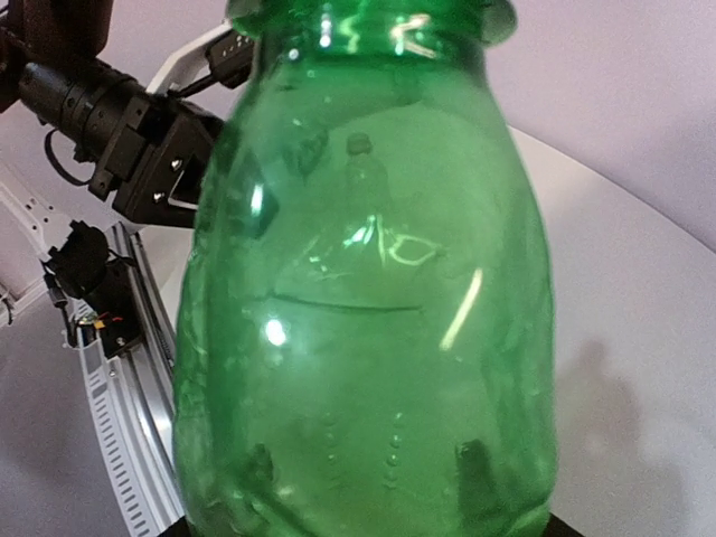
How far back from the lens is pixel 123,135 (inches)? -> That's 7 in.
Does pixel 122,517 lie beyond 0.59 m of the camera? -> Nope
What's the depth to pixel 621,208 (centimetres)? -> 51 cm or so.
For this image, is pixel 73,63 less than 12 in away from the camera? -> Yep
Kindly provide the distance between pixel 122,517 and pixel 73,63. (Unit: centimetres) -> It comes to 44 cm.
